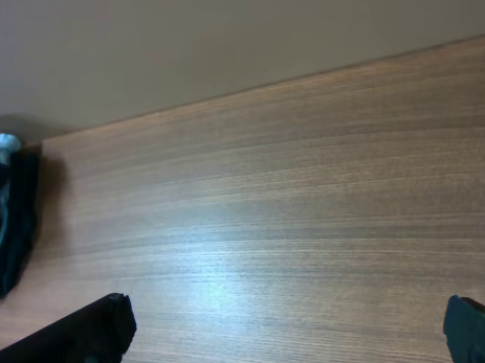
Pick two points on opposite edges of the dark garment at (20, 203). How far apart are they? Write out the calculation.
True span ≈ 25.8 cm
Edge pixels: (8, 292), (28, 153)
Apparent span = √((28 - 8)² + (292 - 153)²) = 140 px
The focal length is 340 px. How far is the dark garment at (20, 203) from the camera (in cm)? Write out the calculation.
Distance from the camera = focal length × true span / apparent span = 340 × 25.8 / 140 = 62.7 cm
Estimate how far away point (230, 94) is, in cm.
53.0
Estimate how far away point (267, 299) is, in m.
0.402
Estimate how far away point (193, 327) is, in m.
0.427
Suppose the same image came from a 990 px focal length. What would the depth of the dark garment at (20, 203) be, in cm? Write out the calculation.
Distance from the camera = focal length × true span / apparent span = 990 × 25.8 / 140 = 182.4 cm
